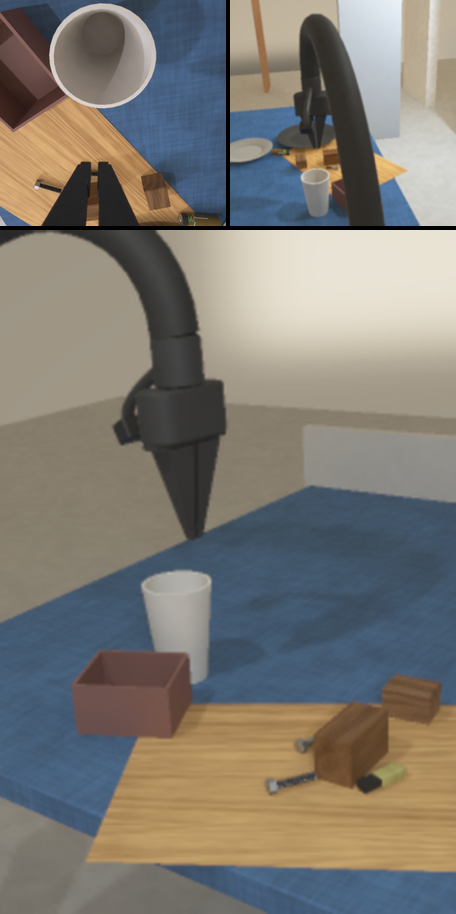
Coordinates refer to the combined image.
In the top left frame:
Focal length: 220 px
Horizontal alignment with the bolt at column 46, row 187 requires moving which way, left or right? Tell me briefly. That's left.
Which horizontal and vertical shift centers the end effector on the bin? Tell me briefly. You'd go 11.1 centimeters to the left and 0.4 centimeters up.
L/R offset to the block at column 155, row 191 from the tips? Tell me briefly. Roughly 8.5 centimeters to the right for the block at column 155, row 191.
